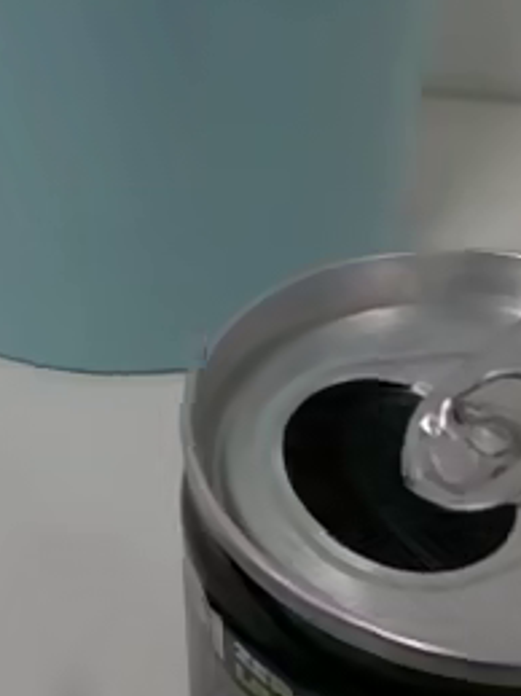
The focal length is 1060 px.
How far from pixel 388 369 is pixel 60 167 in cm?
14.3

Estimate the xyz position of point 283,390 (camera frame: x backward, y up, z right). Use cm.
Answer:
(-9.5, -0.4, 0.2)

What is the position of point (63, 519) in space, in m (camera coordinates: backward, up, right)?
(-0.220, -0.035, -0.040)

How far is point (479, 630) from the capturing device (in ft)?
0.24

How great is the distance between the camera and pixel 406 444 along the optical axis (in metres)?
0.09

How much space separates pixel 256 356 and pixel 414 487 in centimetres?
2.1

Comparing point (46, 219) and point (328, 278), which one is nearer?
point (328, 278)

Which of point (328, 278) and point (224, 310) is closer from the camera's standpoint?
point (328, 278)

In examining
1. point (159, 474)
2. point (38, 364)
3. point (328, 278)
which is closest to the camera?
point (328, 278)

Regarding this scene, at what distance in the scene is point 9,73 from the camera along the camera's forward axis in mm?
214

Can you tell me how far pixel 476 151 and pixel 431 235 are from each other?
0.06 metres

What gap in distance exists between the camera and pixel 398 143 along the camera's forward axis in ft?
0.87

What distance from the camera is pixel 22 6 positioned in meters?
0.20

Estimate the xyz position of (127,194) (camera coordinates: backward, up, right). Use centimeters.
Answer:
(-22.7, 3.2, -2.8)

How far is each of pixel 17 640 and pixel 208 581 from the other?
12.4 centimetres

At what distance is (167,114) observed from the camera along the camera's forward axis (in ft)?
0.72

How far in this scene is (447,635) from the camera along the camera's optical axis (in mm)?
72

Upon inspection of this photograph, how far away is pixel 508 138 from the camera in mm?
377

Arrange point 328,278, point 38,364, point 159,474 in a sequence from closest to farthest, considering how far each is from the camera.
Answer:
1. point 328,278
2. point 159,474
3. point 38,364

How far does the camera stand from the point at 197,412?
0.297 ft

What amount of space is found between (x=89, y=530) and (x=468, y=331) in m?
0.13

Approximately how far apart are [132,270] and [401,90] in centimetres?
7.9
